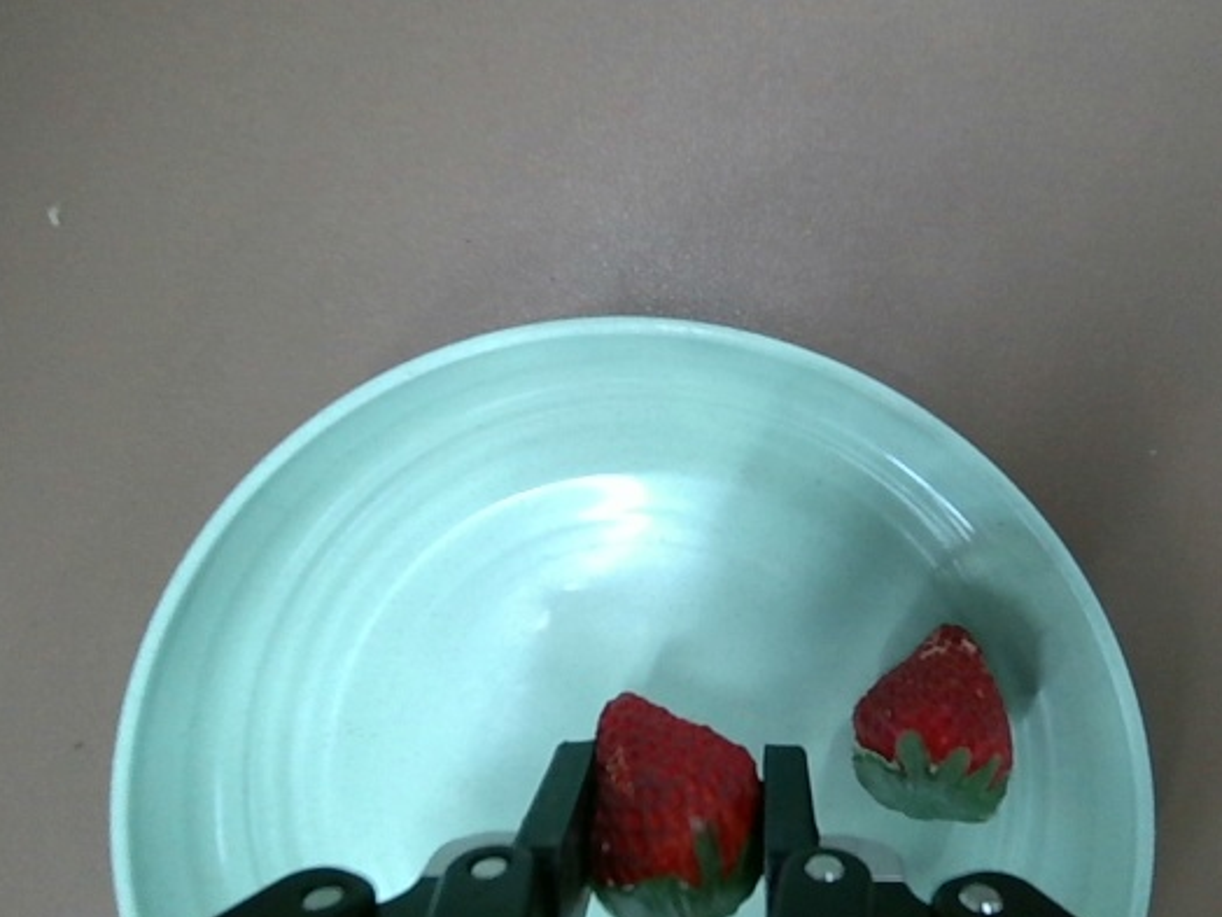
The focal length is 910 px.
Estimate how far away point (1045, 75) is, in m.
0.19
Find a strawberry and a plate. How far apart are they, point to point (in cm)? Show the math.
Strawberry: pixel (931, 754), depth ≈ 16.3 cm
Plate: pixel (553, 516), depth ≈ 18.8 cm
Offset across the image ≈ 8.4 cm
Depth offset = 18.8 − 16.3 = 2.5 cm
Straight-line distance = √(offset across the image² + depth offset²) = √(8.4² + 2.5²) = 8.8 cm
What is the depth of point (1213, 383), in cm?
18.9
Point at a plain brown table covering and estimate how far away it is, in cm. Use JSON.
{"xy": [1104, 166], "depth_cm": 18.8}
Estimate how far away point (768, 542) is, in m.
0.19
